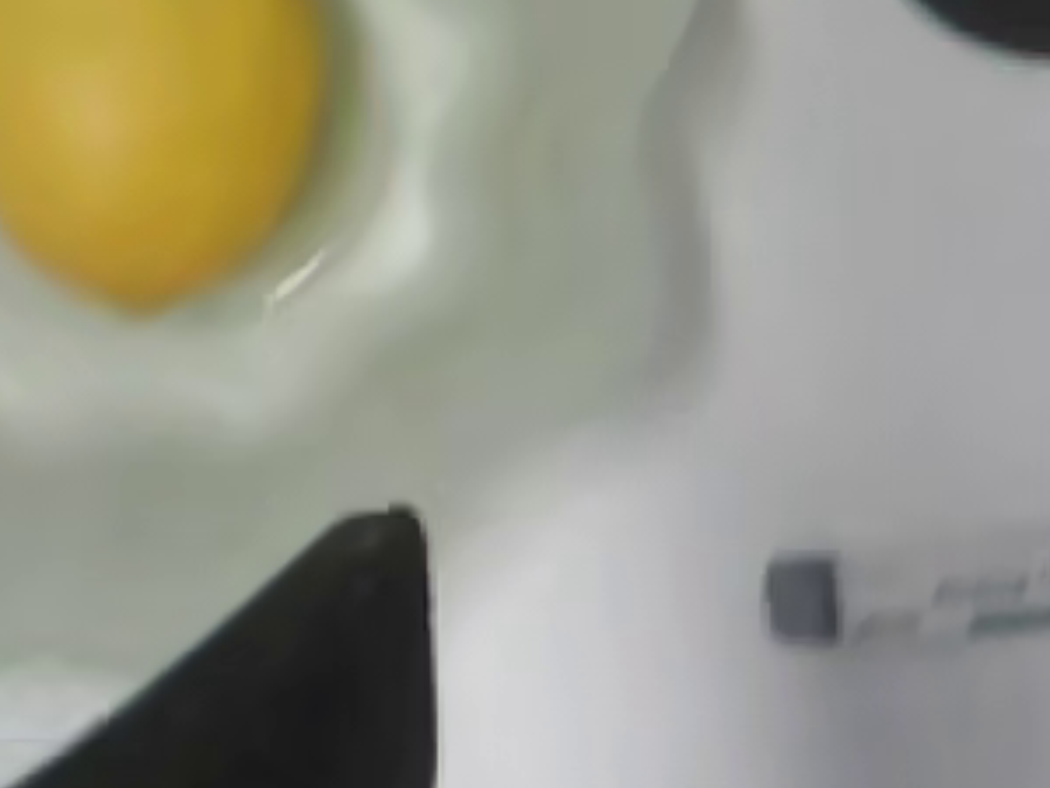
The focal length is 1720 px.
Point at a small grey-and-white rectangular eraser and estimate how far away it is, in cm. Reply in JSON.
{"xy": [946, 593], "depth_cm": 31.8}
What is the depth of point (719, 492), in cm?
32.5
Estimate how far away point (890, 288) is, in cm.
33.4
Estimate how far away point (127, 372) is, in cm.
32.7
